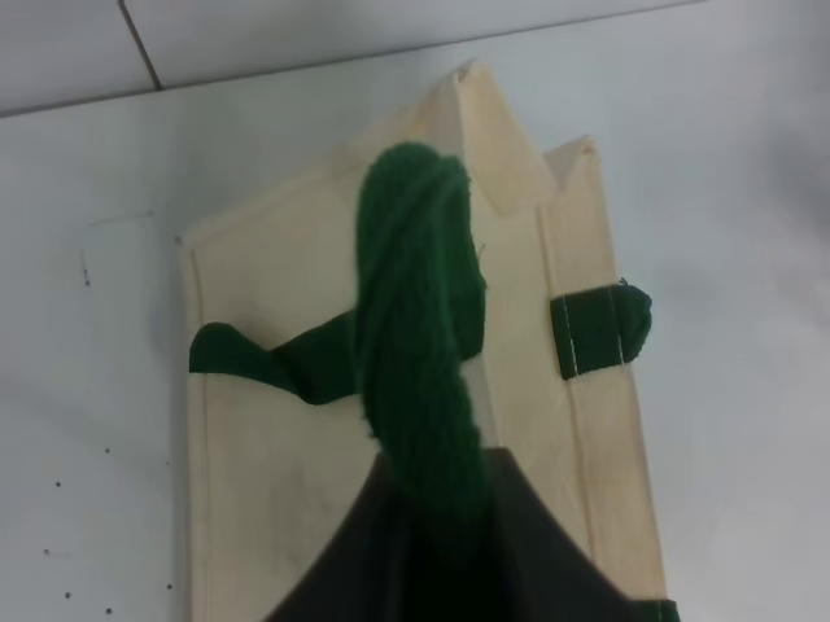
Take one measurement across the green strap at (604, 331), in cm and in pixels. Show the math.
Actual size ≈ 4.7 cm
Edge pixels: (595, 289), (612, 366)
Size in pixels = sqrt((612 - 595)^2 + (366 - 289)^2) = 79 px
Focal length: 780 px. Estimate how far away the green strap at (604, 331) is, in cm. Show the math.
Distance from the camera = focal length * actual size / size in pixels = 780 * 4.7 / 79 = 46.4 cm
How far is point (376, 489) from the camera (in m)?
0.10
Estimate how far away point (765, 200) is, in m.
0.51
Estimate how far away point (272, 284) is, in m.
0.46
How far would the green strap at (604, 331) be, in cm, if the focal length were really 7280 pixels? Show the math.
Distance from the camera = focal length * actual size / size in pixels = 7280 * 4.7 / 79 = 433.1 cm
